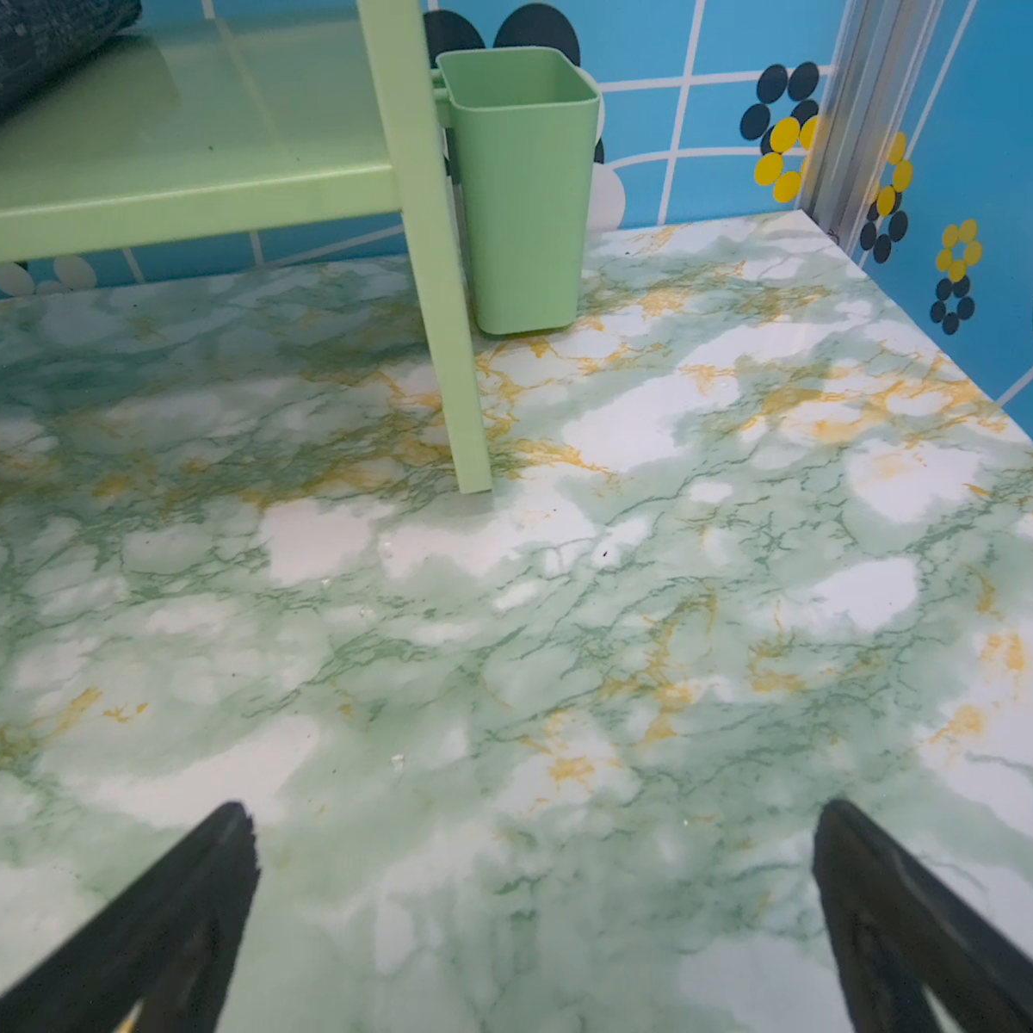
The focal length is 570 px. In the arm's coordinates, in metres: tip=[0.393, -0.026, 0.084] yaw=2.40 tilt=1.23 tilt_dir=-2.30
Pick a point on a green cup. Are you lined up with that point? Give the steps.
Green cup: at (523, 179)
Spot straight below the gripper: (536, 921)
Error right in the image ≈ -0.002 m
Error up in the image ≈ 0.232 m
Image right, in the arm's axes = (cos(yaw), sin(yaw)) = (cos(2.40), sin(2.40)) = (-0.737, 0.675)
Image up, in the arm's axes = (-sin(yaw), cos(yaw)) = (-0.675, -0.737)
Move = error right × image right + error up × image up = -0.002 × (-0.737, 0.675) + 0.232 × (-0.675, -0.737) = (-0.155, -0.172) m
New position = tip + move = (0.393, -0.026) + (-0.155, -0.172) = (0.238, -0.198) m
Distance to move = √((-0.155)² + (-0.172)²) = 0.232 m
Lined up (within 0.02 m)? 0.232 ≥ 0.02, so no
